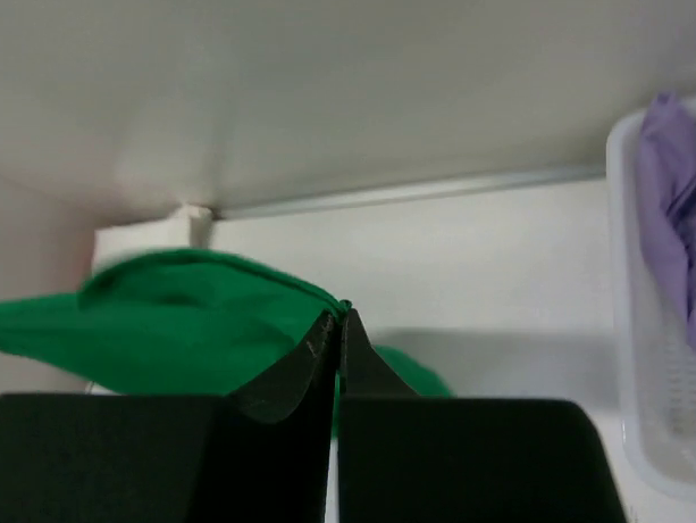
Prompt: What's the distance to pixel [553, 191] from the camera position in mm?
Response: It's roughly 536mm from the lens.

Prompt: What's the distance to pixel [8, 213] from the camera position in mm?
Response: It's roughly 791mm from the lens.

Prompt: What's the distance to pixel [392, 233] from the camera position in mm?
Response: It's roughly 625mm from the lens.

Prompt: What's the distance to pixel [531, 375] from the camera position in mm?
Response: It's roughly 490mm from the lens.

